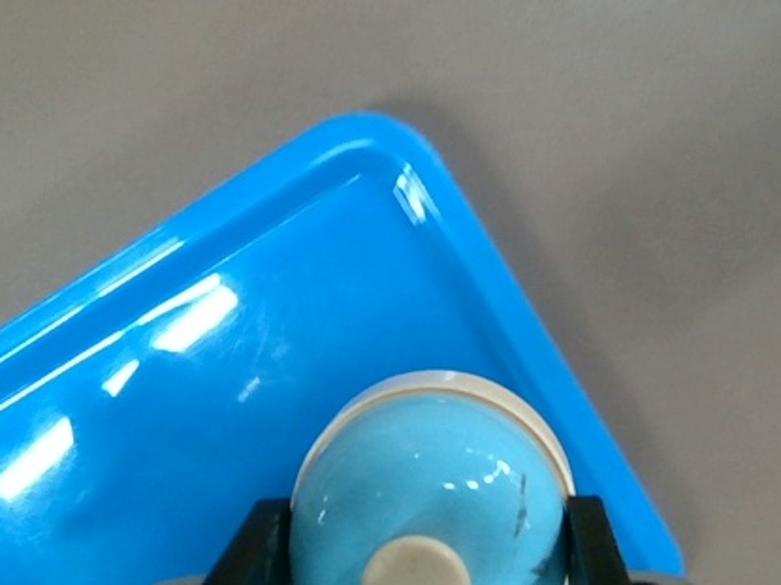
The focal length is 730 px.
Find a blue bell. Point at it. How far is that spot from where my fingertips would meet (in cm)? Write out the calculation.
Where the fingertips would meet: at (426, 529), depth ≈ 16.4 cm
Blue bell: at (428, 535), depth ≈ 12.9 cm
Forward = object depth − fingertip depth = 12.9 − 16.4 = -3.5 cm
Right of the fingertips ≈ 0.3 cm
Down from the fingertips ≈ -1.2 cm
Distance = √(forward² + right² + down²) = √((-3.5)² + 0.3² + (-1.2)²) = 3.7 cm
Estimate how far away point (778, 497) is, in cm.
34.0
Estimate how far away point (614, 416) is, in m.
0.336
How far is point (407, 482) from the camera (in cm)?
13.4
